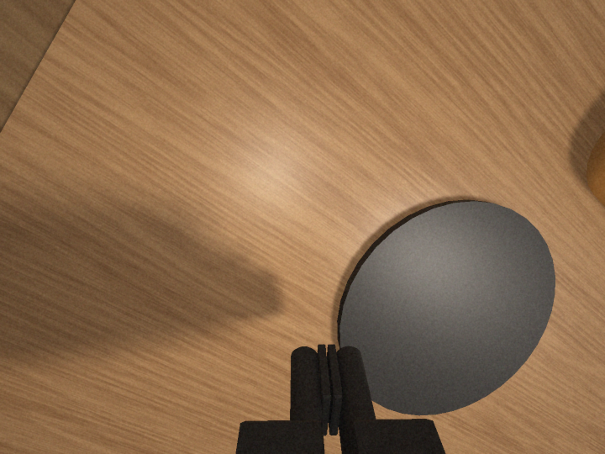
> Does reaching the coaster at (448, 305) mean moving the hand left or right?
Right!
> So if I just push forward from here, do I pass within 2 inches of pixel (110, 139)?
Nope
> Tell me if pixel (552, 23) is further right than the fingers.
Yep
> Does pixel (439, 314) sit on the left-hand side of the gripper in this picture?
Nope
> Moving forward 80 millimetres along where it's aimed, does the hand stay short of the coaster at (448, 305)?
Nope
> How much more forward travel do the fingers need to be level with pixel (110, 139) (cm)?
3.3 centimetres along the approach axis.
